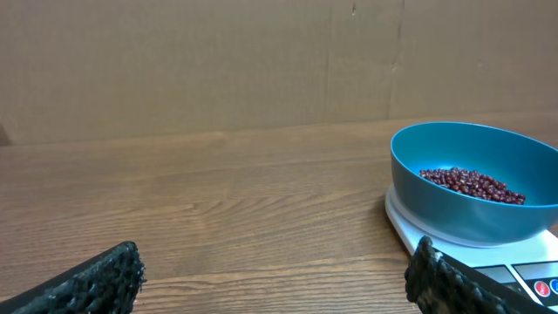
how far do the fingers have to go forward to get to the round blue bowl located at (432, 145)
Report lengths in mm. 269 mm
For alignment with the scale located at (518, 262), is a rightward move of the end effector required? yep
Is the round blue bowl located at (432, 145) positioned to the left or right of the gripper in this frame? right
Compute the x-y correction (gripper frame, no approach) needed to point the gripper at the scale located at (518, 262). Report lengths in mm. right by 230 mm / down by 137 mm
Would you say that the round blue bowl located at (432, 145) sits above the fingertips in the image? yep
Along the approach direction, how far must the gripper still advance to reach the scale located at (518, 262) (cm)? 12.8 cm
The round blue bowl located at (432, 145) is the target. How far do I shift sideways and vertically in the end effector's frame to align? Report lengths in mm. right by 201 mm / down by 75 mm
